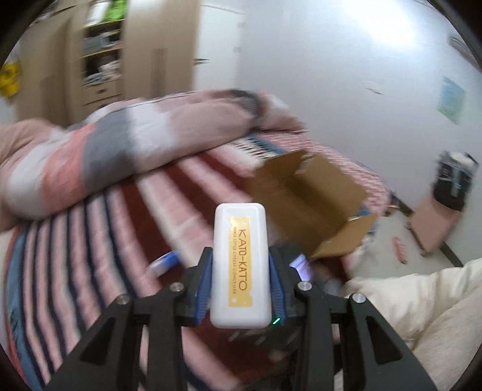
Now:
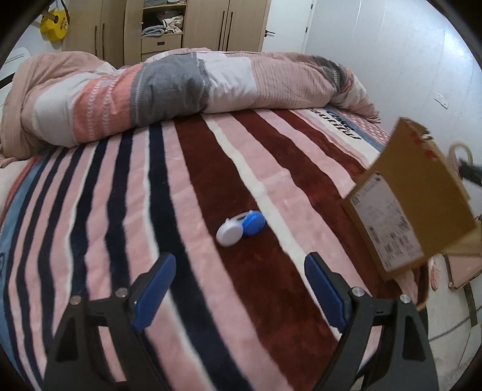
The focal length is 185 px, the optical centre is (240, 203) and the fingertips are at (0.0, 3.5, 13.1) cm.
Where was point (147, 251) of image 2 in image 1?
[113, 289]
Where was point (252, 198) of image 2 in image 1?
[169, 242]
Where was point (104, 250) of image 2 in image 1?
[87, 293]
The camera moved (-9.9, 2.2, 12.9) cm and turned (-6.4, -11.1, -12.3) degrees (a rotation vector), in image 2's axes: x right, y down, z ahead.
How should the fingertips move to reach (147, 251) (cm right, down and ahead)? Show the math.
Match in image 1: (113, 289)
Lens distortion: too large to triangulate
Depth by eye ≈ 19.1 cm
Right of the camera ≈ -10.9 cm
Down from the camera ≈ 5.6 cm
From the fingertips = (right, down, depth) − fingertips = (-10.9, 5.6, 19.1) − (0.0, 3.5, 13.1) = (-10.9, 2.1, 6.0) cm
Is that point where the fingertips would close? no
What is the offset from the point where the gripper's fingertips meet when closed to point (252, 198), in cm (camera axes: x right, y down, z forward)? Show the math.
Match in image 1: (169, 242)
Lens distortion: too large to triangulate
Depth by eye ≈ 25.9 cm
Right of the camera = (x − centre x) × depth ÷ focal length = (252 − 240) × 25.9 ÷ 185 = 1.7 cm
Down from the camera = (y − centre y) × depth ÷ focal length = (198 − 203) × 25.9 ÷ 185 = -0.7 cm
From the fingertips = (right, down, depth) − fingertips = (1.7, -0.7, 25.9) − (0.0, 3.5, 13.1) = (1.7, -4.2, 12.8) cm
Is that point where the fingertips would close? no
